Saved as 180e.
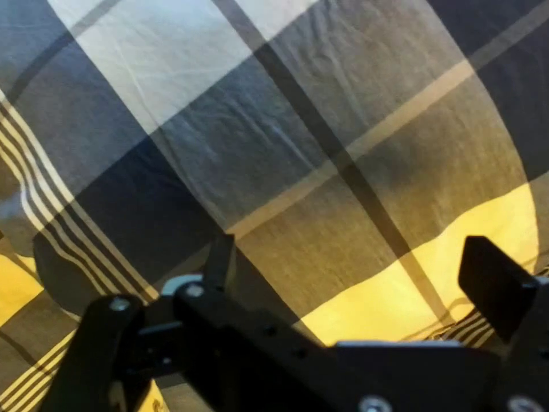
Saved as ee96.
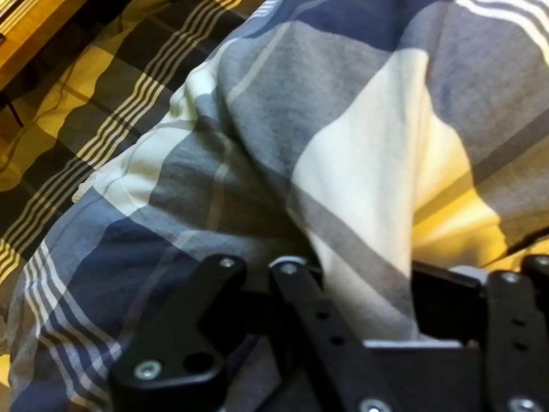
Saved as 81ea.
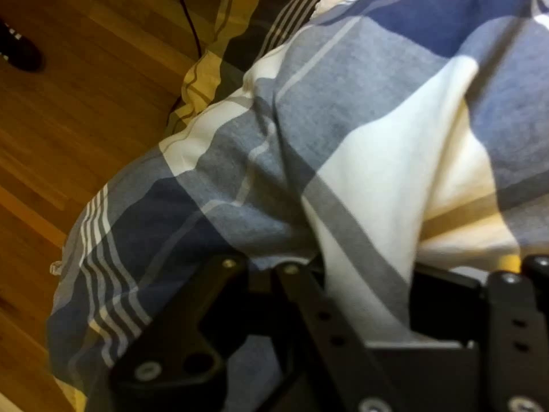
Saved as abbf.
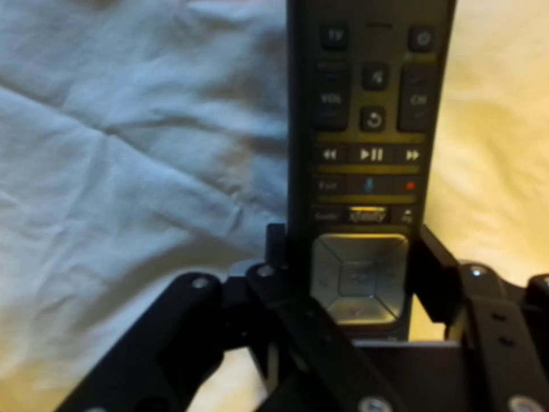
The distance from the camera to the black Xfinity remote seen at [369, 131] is 12.8 centimeters.
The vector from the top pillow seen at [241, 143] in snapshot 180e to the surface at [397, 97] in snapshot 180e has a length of 8.5 centimeters.
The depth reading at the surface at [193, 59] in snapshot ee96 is 60.0 centimeters.
